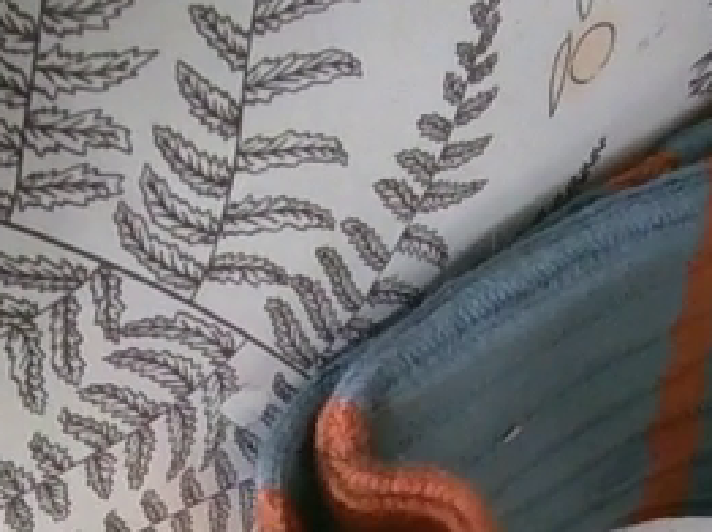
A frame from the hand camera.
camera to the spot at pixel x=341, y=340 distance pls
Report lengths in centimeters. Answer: 13.1 centimeters
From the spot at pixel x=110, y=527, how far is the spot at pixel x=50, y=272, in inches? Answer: 1.6 inches
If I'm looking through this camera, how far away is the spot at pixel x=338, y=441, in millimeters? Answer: 126 millimeters
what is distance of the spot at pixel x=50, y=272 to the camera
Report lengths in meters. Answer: 0.096 meters
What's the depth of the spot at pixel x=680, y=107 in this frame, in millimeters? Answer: 152 millimeters
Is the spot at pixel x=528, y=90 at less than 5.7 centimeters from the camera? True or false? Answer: false
